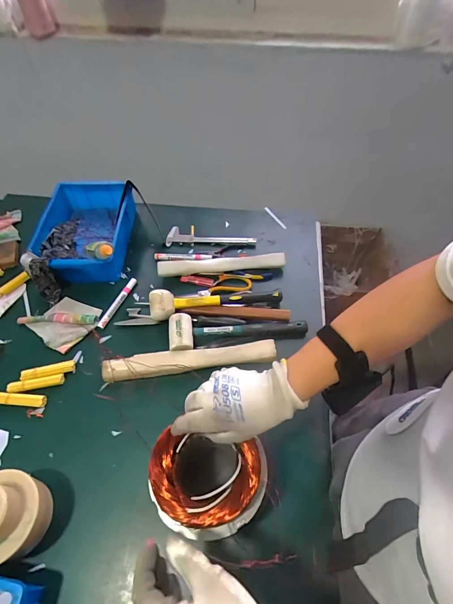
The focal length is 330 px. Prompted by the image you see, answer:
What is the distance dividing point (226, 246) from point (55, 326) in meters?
0.438

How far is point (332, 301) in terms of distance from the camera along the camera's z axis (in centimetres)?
117.3

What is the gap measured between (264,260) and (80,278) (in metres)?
0.431

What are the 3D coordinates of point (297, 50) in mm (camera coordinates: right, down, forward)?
(206, -731, 963)

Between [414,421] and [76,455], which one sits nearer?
[414,421]

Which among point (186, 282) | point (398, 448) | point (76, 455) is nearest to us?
point (398, 448)

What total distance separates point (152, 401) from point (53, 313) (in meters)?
0.302

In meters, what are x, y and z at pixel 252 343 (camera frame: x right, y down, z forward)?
(0.053, 0.084, 0.665)

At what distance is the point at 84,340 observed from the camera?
2.296 ft

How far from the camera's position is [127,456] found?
1.876ft

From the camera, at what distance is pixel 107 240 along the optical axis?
0.869 m

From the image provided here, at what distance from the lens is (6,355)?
2.226ft

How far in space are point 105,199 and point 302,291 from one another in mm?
583

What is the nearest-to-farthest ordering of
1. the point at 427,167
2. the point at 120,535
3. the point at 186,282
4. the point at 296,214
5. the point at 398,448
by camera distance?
the point at 398,448 < the point at 120,535 < the point at 186,282 < the point at 296,214 < the point at 427,167

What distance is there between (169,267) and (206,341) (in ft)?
0.678

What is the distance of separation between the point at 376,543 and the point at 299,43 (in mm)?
1159

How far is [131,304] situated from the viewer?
0.747 m

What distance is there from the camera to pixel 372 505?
1.124 feet

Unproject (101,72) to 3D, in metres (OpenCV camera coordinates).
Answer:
(-0.434, -0.798, 1.153)

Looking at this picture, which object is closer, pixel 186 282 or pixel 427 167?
pixel 186 282

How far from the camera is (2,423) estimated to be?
60.6 centimetres

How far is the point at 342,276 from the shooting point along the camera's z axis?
64.30 inches
